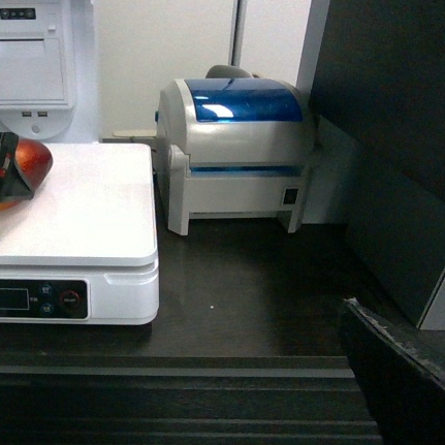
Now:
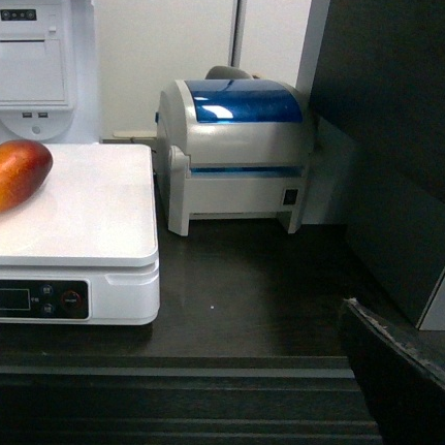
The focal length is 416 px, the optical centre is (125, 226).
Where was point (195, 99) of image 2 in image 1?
[195, 98]
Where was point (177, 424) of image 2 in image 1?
[176, 424]
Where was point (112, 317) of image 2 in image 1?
[111, 317]
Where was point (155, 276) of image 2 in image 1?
[154, 275]
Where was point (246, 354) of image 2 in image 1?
[245, 354]
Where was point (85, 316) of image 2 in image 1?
[84, 316]
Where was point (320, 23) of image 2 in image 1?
[320, 22]
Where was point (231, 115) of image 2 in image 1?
[232, 114]
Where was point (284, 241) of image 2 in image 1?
[284, 240]
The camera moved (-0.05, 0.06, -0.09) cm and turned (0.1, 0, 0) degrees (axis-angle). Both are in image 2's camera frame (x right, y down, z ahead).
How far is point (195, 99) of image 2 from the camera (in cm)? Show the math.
Match in image 1: (195, 98)
Lens distortion: small
Without the rotation = (195, 98) rotated by (-0.1, 0, 0) degrees = (195, 99)
Disparity in x = 195 − 195 = 0 px, too small to triangulate
Depth ≈ 50.0 cm
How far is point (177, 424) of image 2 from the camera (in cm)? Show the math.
Match in image 1: (176, 424)
Lens distortion: small
Without the rotation = (176, 424) rotated by (-0.1, 0, 0) degrees = (176, 425)
Disparity in x = 176 − 177 = -1 px, too small to triangulate
Depth ≈ 41.1 cm
